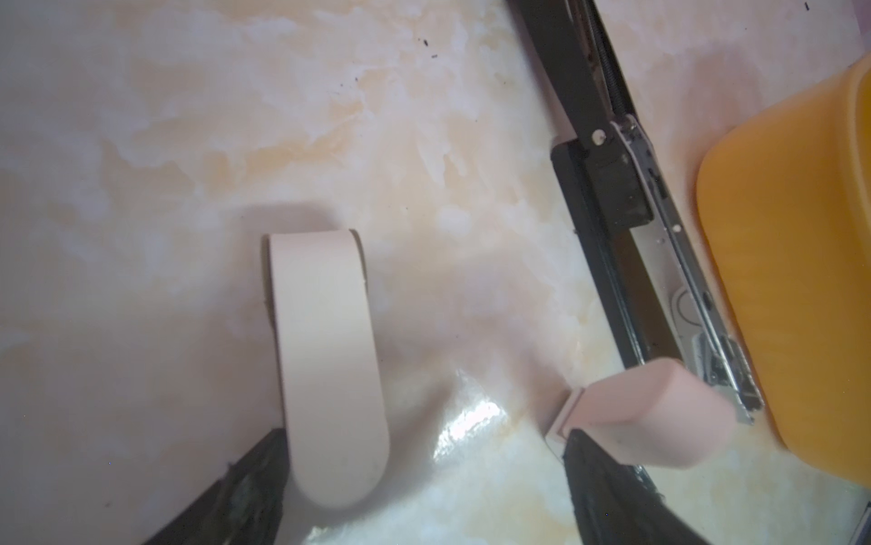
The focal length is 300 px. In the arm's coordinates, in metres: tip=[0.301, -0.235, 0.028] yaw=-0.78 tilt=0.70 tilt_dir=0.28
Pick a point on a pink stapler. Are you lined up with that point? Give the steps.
Pink stapler: at (650, 414)
Spot straight below the gripper: (399, 425)
Offset right in the picture ≈ 0.047 m
Offset up in the picture ≈ 0.015 m
Picture right, in the arm's axes = (cos(yaw), sin(yaw)) = (cos(-0.78), sin(-0.78)) = (0.711, -0.703)
Picture up, in the arm's axes = (-sin(yaw), cos(yaw)) = (0.703, 0.711)
Move = offset right * picture right + offset up * picture up = 0.047 * (0.711, -0.703) + 0.015 * (0.703, 0.711) = (0.044, -0.022) m
New position = tip + move = (0.301, -0.235) + (0.044, -0.022) = (0.345, -0.257) m
Distance to move = sqrt(0.044^2 + (-0.022)^2) = 0.049 m
Lined up (within 0.02 m)? 0.049 >= 0.02, so no
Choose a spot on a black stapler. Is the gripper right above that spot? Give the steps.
Black stapler: at (608, 156)
Spot straight below the gripper: (399, 425)
Offset right in the picture ≈ 0.089 m
Offset up in the picture ≈ 0.103 m
Picture right, in the arm's axes = (cos(yaw), sin(yaw)) = (cos(-0.78), sin(-0.78)) = (0.711, -0.703)
Picture up, in the arm's axes = (-sin(yaw), cos(yaw)) = (0.703, 0.711)
Move = offset right * picture right + offset up * picture up = 0.089 * (0.711, -0.703) + 0.103 * (0.703, 0.711) = (0.136, 0.011) m
New position = tip + move = (0.301, -0.235) + (0.136, 0.011) = (0.437, -0.224) m
Distance to move = sqrt(0.136^2 + 0.011^2) = 0.136 m
Lined up (within 0.02 m)? 0.136 >= 0.02, so no
